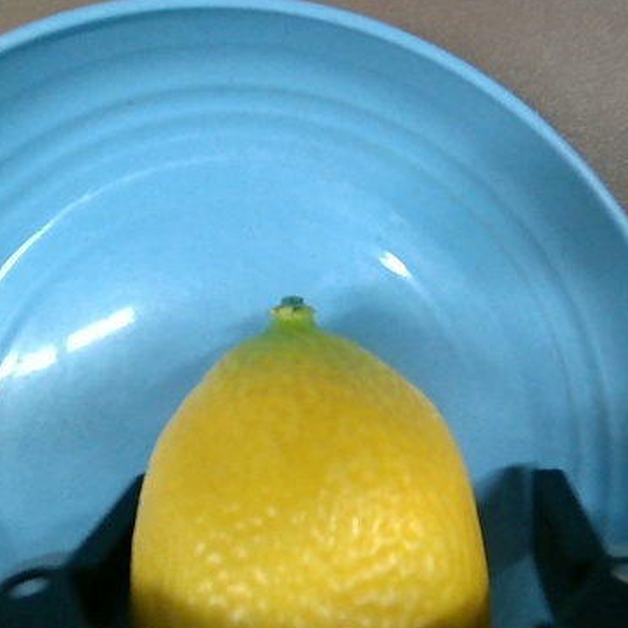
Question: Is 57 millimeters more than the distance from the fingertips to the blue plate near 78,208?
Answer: no

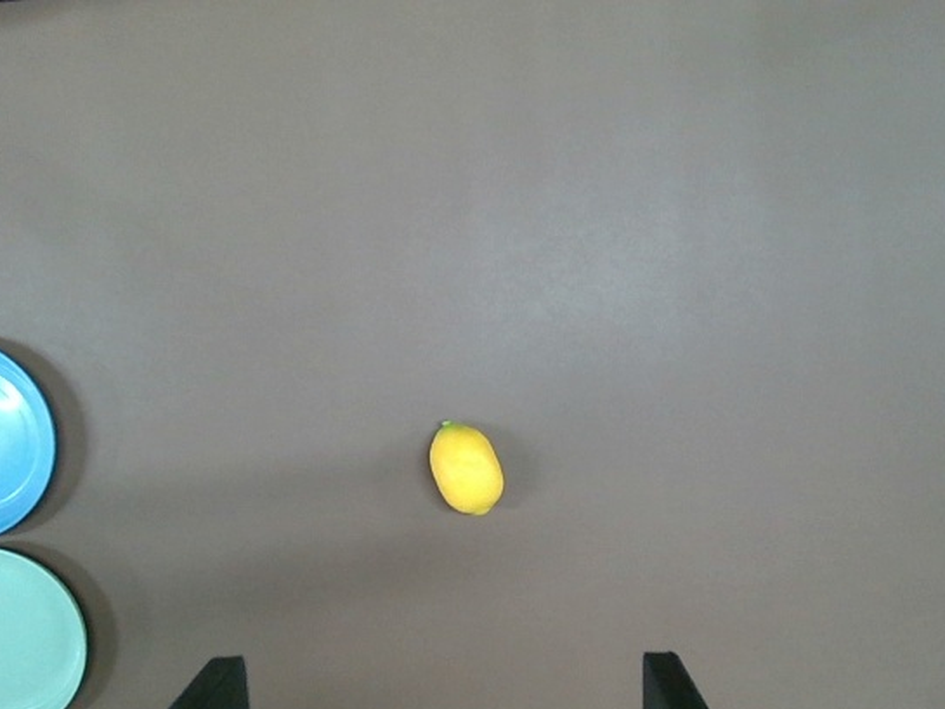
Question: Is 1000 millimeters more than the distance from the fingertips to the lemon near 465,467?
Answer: yes

